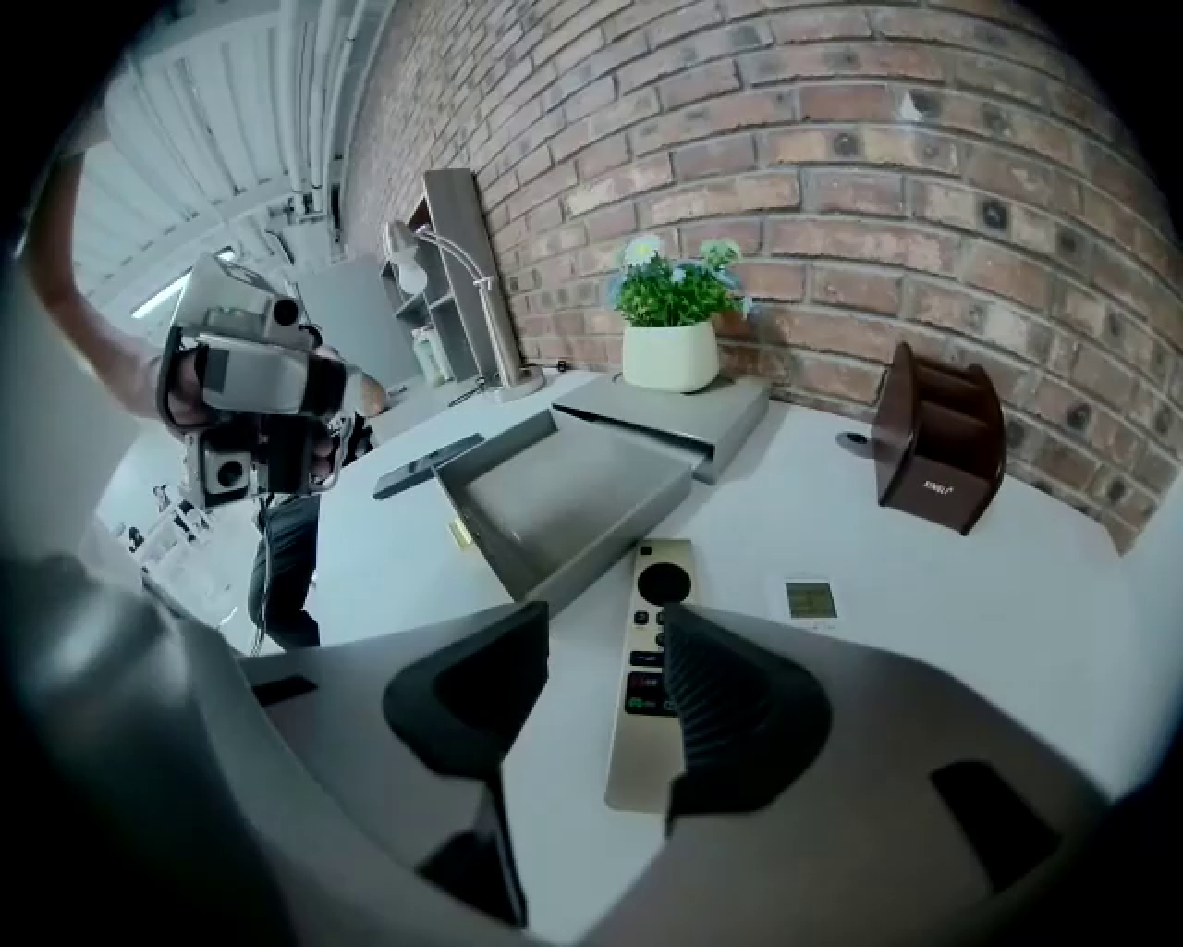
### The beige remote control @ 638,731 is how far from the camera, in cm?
11cm

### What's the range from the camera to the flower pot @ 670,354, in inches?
12in

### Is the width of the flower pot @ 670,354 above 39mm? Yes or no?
yes

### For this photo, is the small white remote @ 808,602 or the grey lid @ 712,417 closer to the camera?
the small white remote

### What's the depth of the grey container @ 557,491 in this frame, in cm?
29cm

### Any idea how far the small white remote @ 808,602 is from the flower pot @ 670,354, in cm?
28cm

